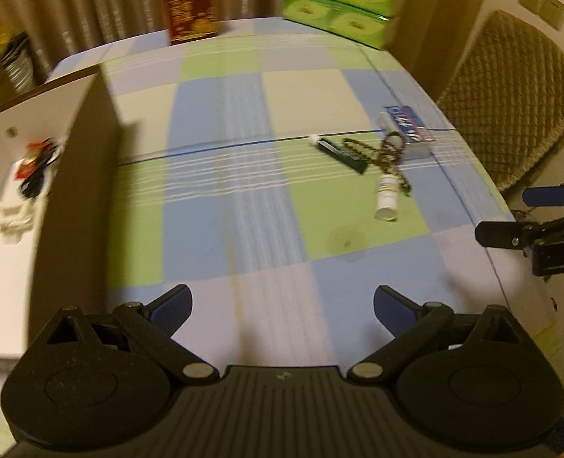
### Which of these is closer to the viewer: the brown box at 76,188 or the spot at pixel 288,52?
The brown box at 76,188

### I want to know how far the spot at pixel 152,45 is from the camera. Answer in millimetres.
Roughly 527 millimetres

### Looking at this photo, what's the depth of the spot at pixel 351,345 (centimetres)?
Roughly 25.3 centimetres

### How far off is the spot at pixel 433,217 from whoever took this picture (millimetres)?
Roughly 326 millimetres

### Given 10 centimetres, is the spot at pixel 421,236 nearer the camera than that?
No

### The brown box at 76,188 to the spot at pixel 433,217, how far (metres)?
Roughly 0.400 metres

